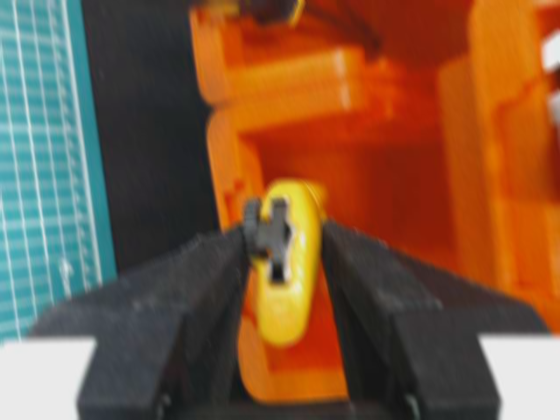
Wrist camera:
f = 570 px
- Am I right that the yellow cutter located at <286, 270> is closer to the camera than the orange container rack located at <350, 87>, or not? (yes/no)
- Yes
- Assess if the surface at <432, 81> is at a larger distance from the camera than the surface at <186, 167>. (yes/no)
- No
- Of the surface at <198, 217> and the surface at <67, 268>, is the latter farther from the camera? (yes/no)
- No
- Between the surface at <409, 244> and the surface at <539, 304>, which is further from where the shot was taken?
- The surface at <409, 244>
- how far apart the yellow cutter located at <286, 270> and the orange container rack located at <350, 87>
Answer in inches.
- About 3.2 inches
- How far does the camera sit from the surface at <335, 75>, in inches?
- About 7.3 inches
